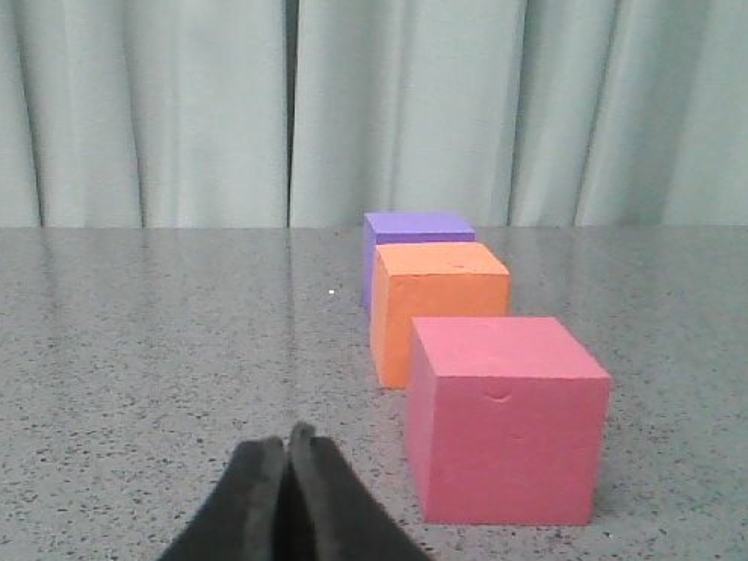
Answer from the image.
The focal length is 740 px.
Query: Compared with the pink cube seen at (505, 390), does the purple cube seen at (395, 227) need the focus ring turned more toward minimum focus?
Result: no
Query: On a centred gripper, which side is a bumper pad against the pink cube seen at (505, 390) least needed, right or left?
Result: left
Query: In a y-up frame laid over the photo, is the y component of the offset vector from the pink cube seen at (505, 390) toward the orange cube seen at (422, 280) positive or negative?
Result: positive
